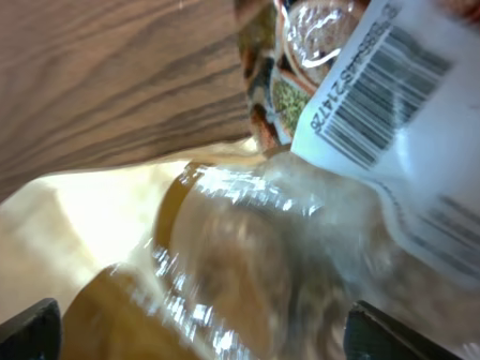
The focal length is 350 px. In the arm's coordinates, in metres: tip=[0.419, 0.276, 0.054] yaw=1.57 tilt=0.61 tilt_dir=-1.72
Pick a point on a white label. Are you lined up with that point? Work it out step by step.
White label: pixel (458, 181)
Spot straight below the gripper: (276, 246)
Error right in the image ≈ 0.051 m
Error up in the image ≈ 0.035 m
Image right, in the arm's axes = (cos(yaw), sin(yaw)) = (cos(1.57), sin(1.57)) = (0.001, 1.000)
Image up, in the arm's axes = (-sin(yaw), cos(yaw)) = (-1.000, 0.001)
Move = error right * image right + error up * image up = 0.051 * (0.001, 1.000) + 0.035 * (-1.000, 0.001) = (-0.035, 0.051) m
Goal = tip + move = (0.419, 0.276) + (-0.035, 0.051) = (0.384, 0.327) m
Length of the move = sqrt((-0.035)^2 + 0.051^2) = 0.062 m
Lined up (within 0.02 m)? 0.062 >= 0.02, so no
